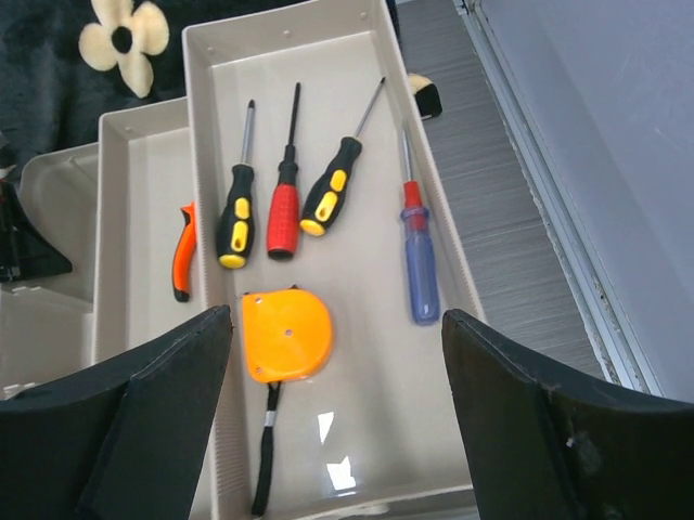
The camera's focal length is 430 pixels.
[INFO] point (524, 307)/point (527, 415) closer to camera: Point (527, 415).
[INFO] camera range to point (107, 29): 43 centimeters.
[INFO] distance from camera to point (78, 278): 49 centimeters.
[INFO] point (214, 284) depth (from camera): 28 centimeters.
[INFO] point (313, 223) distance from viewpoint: 29 centimeters.
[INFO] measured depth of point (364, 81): 36 centimeters.
